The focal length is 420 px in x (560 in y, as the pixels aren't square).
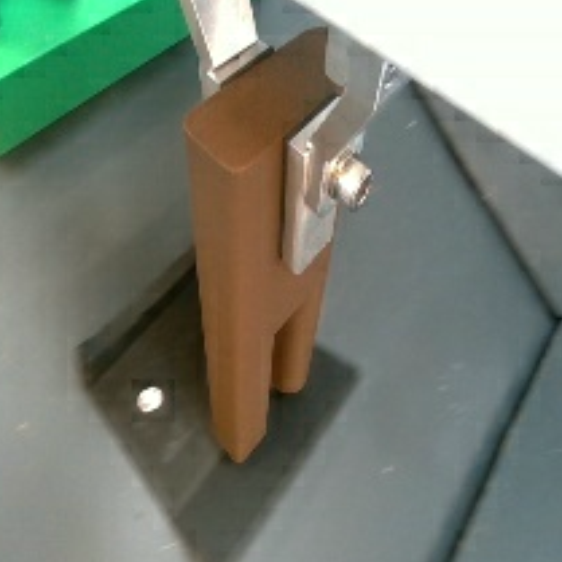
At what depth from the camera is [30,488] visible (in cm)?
20.4

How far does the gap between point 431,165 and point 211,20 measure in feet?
0.949

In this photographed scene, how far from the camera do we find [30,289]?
22.5 cm

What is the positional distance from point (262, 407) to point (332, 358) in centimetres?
6.5

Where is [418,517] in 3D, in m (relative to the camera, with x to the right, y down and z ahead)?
(0.094, 0.123, 0.292)

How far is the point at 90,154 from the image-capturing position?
0.255 meters

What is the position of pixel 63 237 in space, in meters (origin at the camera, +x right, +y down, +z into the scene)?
(-0.128, -0.019, 0.238)

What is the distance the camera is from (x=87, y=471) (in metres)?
0.216

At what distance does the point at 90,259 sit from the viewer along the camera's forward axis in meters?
0.241

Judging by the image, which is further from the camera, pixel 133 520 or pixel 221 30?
pixel 133 520

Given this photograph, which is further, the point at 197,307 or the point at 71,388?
the point at 197,307

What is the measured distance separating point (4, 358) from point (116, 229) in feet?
0.270

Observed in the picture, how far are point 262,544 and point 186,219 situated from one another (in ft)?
0.519

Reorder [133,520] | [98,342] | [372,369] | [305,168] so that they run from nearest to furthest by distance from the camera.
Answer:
[305,168], [98,342], [133,520], [372,369]

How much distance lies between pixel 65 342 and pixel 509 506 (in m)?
0.303

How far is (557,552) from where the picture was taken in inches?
10.93

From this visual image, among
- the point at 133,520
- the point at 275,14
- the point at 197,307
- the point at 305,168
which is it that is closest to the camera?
the point at 305,168

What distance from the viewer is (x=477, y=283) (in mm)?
365

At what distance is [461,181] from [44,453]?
1.180ft

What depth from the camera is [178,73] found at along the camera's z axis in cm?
29.3

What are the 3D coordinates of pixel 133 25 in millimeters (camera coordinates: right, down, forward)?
(-88, -115, 246)

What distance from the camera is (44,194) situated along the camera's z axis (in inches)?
9.40

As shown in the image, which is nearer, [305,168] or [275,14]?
[305,168]
